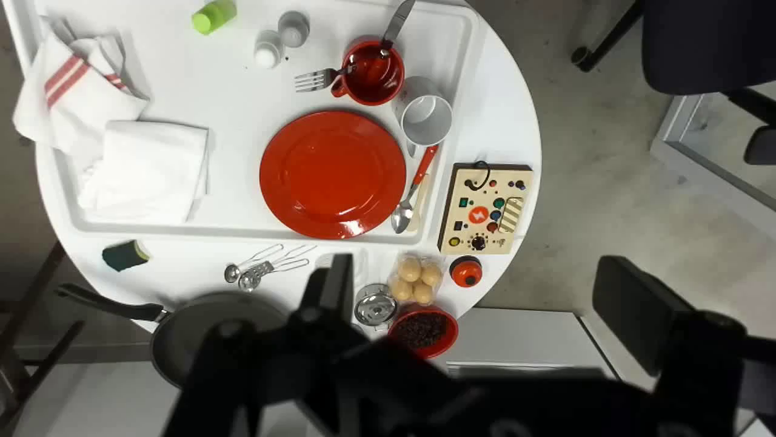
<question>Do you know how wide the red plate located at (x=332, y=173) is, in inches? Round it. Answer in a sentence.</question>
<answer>The real-world width of the red plate located at (x=332, y=173) is close to 10 inches.</answer>
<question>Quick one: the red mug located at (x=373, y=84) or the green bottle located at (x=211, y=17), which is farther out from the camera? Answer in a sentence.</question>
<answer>When the green bottle located at (x=211, y=17) and the red mug located at (x=373, y=84) are compared by camera distance, the farther is the red mug.</answer>
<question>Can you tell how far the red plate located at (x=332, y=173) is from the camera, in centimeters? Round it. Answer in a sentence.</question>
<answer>Measured from the camera, the red plate located at (x=332, y=173) is 78 centimeters away.</answer>
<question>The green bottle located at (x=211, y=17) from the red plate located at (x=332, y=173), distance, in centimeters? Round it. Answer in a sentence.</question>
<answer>A straight line from the green bottle located at (x=211, y=17) to the red plate located at (x=332, y=173) would be 32 centimeters long.</answer>
